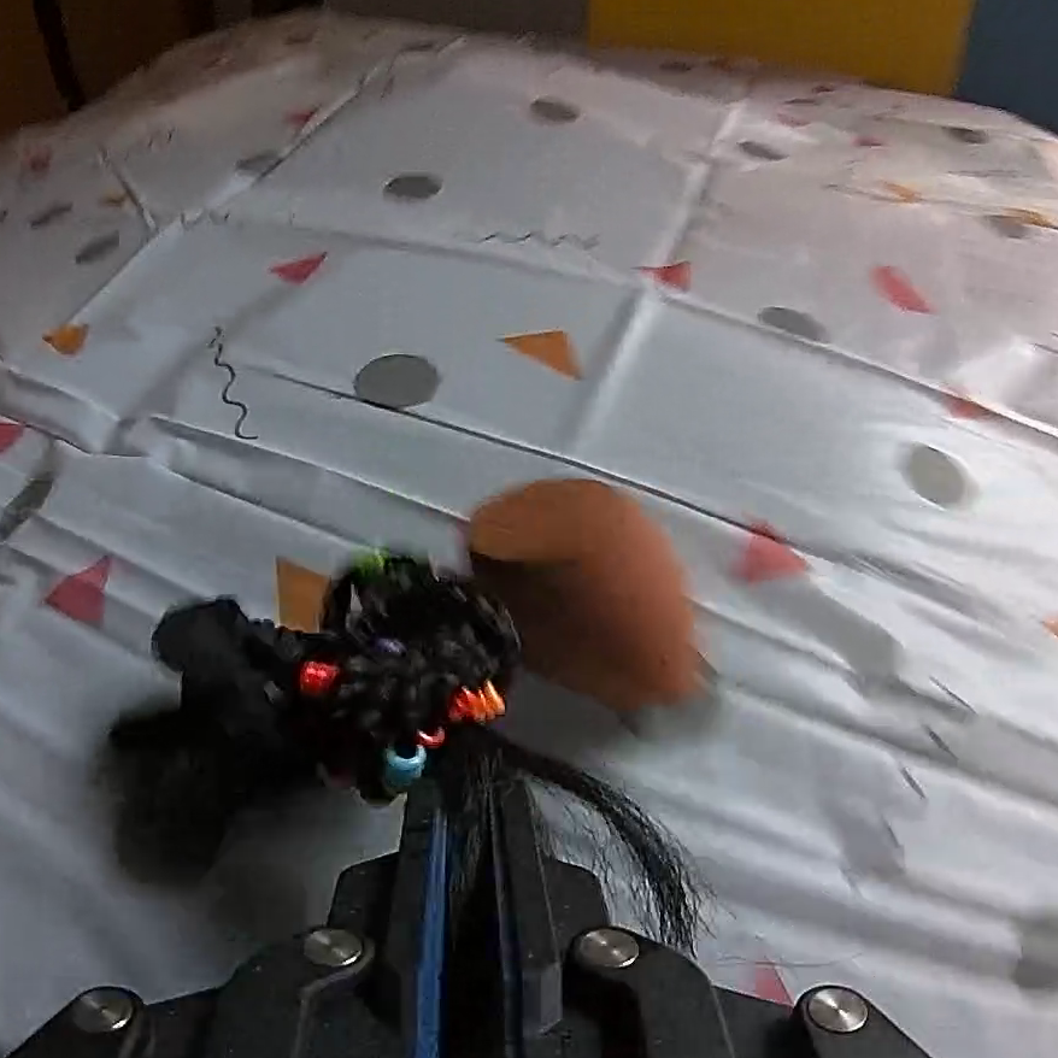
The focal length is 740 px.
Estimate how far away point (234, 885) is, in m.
0.166
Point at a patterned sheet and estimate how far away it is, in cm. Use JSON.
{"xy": [1052, 752], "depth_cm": 17.0}
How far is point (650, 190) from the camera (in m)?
0.350
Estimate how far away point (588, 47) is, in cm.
58.1
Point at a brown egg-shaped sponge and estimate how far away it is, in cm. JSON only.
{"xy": [589, 583], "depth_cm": 16.4}
